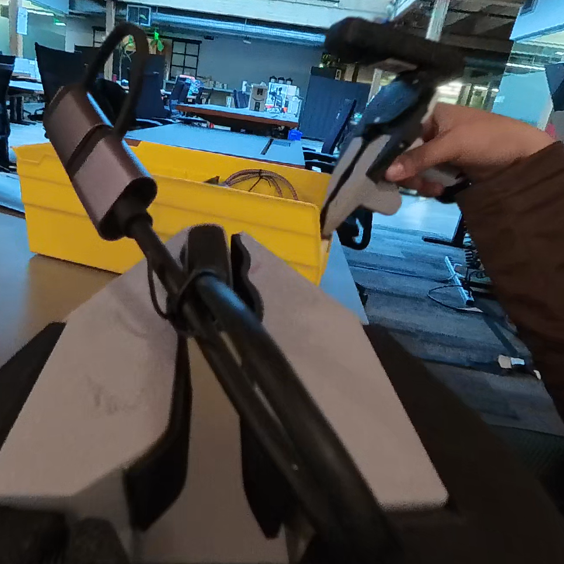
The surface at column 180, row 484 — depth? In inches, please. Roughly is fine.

3in

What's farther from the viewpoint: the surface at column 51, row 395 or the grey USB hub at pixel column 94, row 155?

The grey USB hub at pixel column 94, row 155

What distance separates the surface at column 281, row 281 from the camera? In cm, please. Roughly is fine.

11cm

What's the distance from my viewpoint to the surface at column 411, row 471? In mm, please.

71mm

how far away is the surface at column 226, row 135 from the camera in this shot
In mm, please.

2434mm

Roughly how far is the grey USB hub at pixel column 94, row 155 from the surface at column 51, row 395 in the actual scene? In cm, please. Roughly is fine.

6cm

